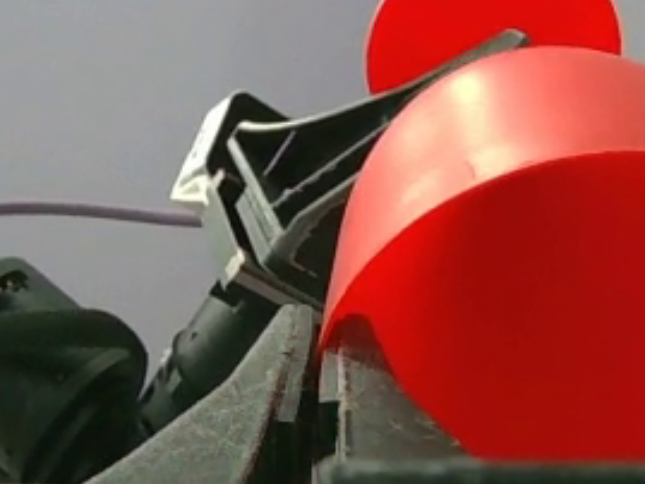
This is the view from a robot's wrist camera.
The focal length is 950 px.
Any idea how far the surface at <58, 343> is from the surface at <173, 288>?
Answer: 59.4 centimetres.
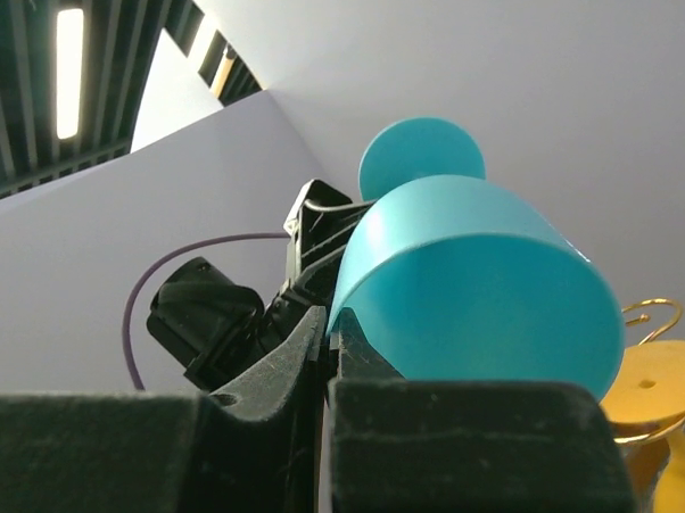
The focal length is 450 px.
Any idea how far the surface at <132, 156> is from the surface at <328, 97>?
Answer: 41.6 centimetres.
